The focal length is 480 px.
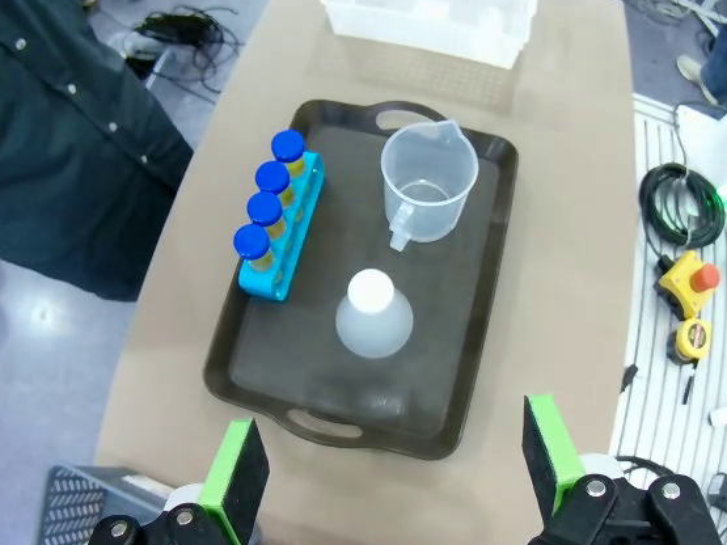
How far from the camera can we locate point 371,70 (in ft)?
2.10

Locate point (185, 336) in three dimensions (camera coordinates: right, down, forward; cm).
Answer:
(-21.5, 7.6, 54.2)

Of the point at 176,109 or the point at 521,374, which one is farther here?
the point at 176,109

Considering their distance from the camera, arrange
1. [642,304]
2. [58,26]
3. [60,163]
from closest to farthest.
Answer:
[58,26], [60,163], [642,304]

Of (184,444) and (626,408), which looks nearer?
(184,444)

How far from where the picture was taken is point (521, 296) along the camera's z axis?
21.13 inches

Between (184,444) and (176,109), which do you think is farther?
(176,109)

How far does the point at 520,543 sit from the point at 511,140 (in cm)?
49.8

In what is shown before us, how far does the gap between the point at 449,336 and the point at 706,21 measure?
2.46 metres

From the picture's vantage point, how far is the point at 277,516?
477 millimetres

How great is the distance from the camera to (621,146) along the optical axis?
1.937ft

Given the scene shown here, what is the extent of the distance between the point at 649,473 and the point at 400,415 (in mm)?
425

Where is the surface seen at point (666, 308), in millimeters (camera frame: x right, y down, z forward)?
(487, 54, 656)

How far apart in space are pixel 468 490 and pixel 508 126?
0.46 m

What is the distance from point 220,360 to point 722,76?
2110mm

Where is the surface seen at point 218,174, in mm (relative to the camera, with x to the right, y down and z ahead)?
(-192, -131, 604)

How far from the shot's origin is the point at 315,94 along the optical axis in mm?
632

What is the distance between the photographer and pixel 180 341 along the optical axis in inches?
21.29

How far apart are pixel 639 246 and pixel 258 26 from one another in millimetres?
706

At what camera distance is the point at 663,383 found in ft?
2.04

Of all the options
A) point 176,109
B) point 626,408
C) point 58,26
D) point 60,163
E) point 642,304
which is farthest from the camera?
point 176,109

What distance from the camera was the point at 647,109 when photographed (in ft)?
2.48

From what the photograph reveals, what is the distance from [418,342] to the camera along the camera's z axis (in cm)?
52.2
